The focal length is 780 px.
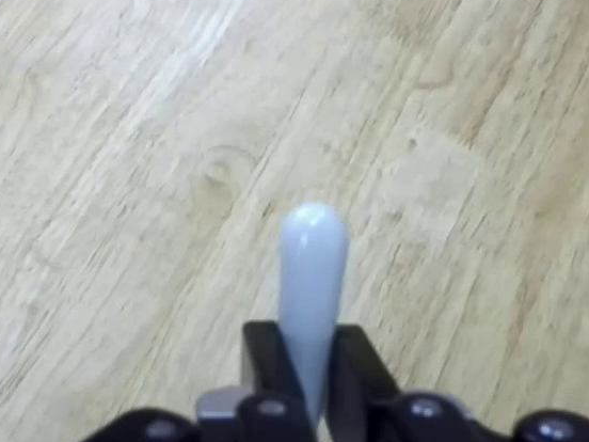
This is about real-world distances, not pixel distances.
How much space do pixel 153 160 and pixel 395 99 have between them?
5.24 inches

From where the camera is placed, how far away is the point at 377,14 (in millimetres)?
449

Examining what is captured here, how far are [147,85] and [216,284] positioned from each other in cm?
11.1

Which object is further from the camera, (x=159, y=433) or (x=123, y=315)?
(x=123, y=315)

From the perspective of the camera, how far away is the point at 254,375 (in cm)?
14.9

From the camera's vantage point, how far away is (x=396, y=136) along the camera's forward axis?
42.4cm

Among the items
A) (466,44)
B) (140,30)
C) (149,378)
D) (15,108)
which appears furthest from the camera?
(466,44)

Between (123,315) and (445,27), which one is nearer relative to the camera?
(123,315)

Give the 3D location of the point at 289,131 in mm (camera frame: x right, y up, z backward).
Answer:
(-4, 45, -411)

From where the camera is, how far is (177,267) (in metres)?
0.371

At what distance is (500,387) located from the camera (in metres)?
0.387

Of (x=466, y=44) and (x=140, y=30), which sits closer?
(x=140, y=30)

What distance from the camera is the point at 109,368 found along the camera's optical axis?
0.345 m

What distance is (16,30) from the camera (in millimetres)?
397

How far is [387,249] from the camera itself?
399mm

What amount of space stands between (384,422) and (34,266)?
0.261m

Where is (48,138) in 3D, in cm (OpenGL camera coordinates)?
(-12.2, 4.2, -37.9)

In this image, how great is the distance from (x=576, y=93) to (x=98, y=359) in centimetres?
29.3

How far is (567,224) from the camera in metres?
0.428

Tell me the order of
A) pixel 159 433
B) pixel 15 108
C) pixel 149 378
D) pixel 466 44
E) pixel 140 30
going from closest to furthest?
pixel 159 433, pixel 149 378, pixel 15 108, pixel 140 30, pixel 466 44

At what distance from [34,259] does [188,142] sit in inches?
3.85

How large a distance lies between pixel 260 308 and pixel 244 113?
4.07 inches

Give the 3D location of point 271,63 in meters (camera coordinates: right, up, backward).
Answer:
(-0.013, 0.082, -0.423)
